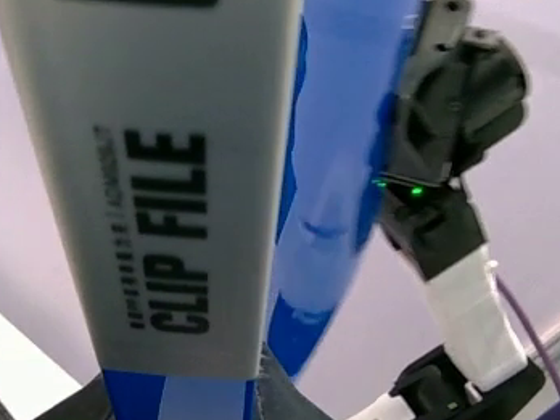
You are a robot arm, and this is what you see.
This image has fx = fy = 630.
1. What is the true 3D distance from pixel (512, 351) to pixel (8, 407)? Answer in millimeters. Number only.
536
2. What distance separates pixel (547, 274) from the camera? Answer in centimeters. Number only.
89.6
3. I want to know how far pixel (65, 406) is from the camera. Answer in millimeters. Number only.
98
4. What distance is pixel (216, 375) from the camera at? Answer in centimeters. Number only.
8.6
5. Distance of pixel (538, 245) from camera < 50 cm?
No
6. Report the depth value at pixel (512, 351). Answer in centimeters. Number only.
59.1
